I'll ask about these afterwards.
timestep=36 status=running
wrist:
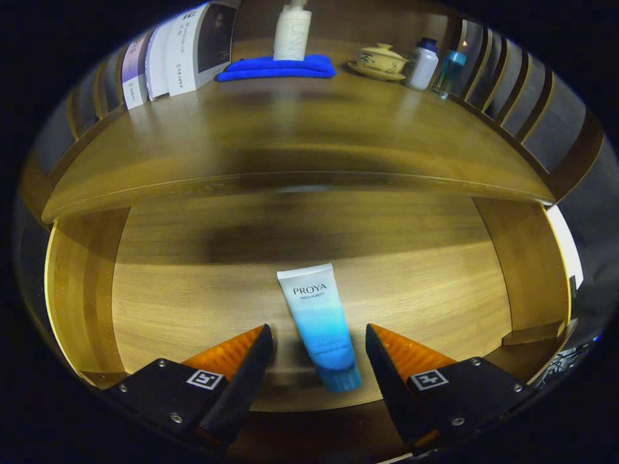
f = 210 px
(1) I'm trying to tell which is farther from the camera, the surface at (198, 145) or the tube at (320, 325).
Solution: The tube at (320, 325)
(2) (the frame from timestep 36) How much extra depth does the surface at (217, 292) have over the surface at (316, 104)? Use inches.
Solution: 1.5 inches
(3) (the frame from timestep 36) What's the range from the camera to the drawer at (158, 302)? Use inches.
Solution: 6.1 inches
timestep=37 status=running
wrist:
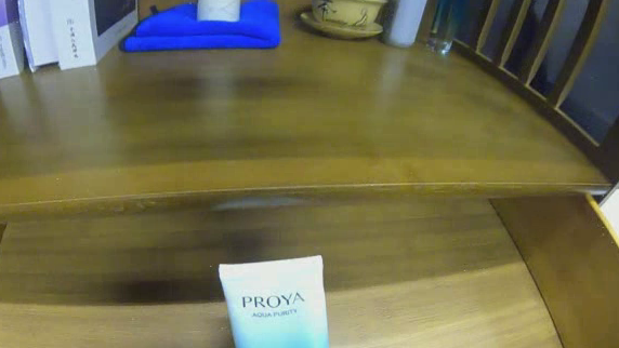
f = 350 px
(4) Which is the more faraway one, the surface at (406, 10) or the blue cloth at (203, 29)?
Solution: The surface at (406, 10)
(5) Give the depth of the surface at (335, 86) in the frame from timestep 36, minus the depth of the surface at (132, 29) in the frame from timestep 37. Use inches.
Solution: -7.3 inches
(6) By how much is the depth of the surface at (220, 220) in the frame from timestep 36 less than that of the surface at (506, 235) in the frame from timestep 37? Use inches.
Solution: 4.3 inches
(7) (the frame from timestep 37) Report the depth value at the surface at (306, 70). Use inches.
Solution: 10.6 inches
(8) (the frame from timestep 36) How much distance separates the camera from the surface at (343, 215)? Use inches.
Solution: 8.6 inches
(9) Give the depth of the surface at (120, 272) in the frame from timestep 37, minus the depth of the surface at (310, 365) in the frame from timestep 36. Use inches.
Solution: 3.2 inches
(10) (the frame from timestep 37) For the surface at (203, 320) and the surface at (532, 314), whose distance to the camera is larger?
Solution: The surface at (532, 314)
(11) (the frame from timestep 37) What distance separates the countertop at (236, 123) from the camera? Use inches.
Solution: 7.6 inches
